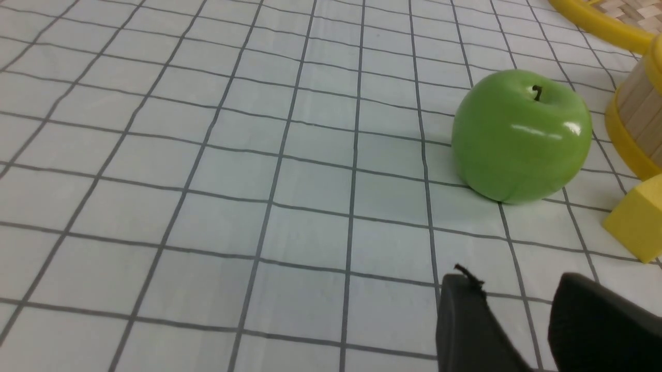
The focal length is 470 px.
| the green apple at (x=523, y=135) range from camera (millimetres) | 260 |
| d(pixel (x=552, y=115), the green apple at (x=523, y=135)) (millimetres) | 19 |
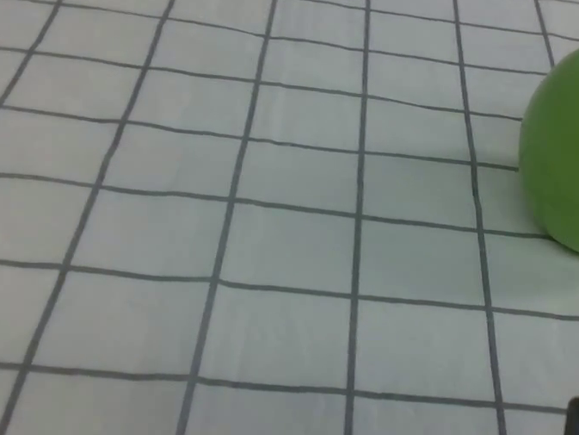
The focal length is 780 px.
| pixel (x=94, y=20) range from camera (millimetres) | 384 |
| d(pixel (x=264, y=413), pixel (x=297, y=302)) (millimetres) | 45 |
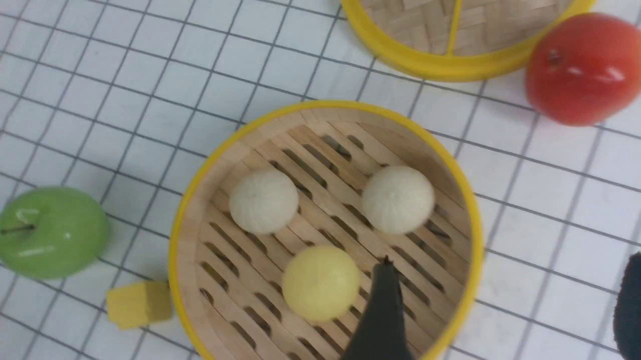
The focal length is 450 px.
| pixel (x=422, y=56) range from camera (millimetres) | 366 |
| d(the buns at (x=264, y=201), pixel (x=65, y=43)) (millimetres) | 310 |
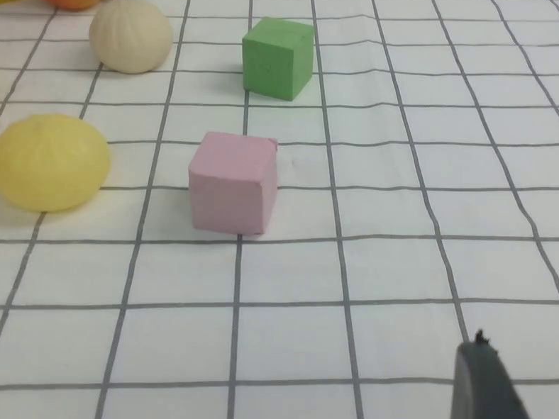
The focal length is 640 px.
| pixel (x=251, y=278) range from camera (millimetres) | 286 |
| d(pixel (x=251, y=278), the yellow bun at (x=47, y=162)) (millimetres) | 107 |
